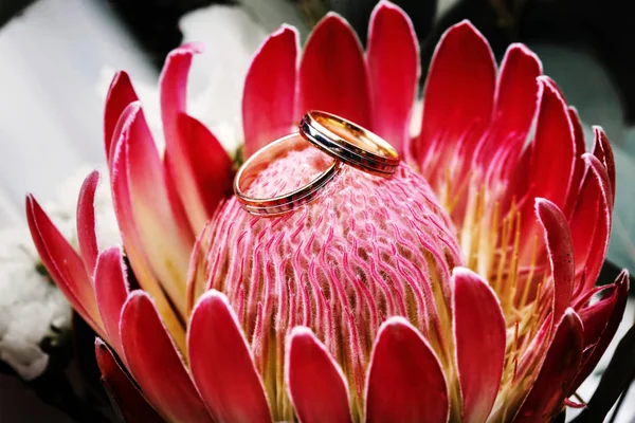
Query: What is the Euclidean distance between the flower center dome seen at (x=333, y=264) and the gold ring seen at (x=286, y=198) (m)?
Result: 0.016 metres
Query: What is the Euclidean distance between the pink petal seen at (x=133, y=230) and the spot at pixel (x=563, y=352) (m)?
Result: 0.090 metres
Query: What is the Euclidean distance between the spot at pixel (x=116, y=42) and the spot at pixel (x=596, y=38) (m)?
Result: 0.115 metres
